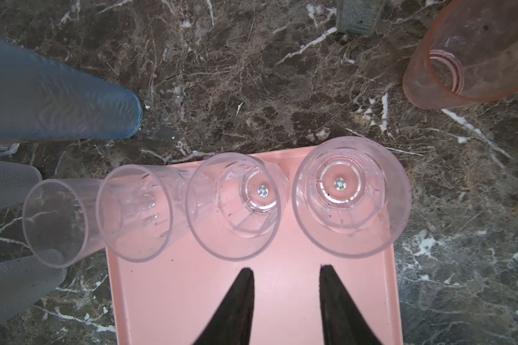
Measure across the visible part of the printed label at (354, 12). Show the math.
Physical span ≈ 3.2 cm
Edges: (342, 10), (377, 16)
Apparent span = √((377 − 342)² + (16 − 10)²) = 36 px
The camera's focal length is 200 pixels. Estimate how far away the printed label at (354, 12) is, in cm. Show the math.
Depth = focal length × physical span ÷ apparent span = 200 × 3.2 ÷ 36 = 17.8 cm
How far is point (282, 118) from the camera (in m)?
0.250
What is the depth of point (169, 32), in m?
0.275
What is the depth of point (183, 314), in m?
0.283
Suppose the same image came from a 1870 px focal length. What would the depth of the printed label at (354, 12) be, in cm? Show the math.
Depth = focal length × physical span ÷ apparent span = 1870 × 3.2 ÷ 36 = 166.2 cm
